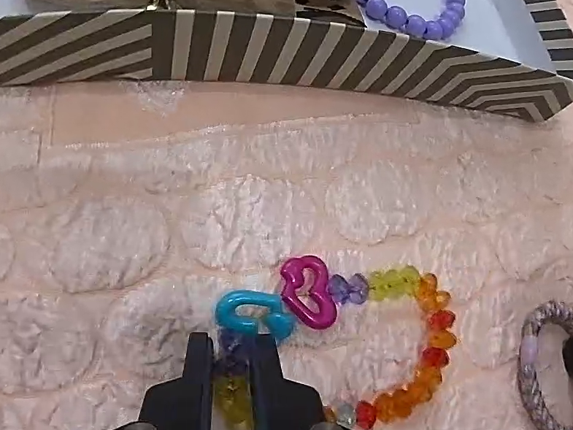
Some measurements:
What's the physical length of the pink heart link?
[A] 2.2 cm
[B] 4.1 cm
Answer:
A
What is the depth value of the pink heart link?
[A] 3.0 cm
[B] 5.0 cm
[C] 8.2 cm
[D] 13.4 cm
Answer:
D
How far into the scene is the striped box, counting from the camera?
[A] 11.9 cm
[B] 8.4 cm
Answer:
A
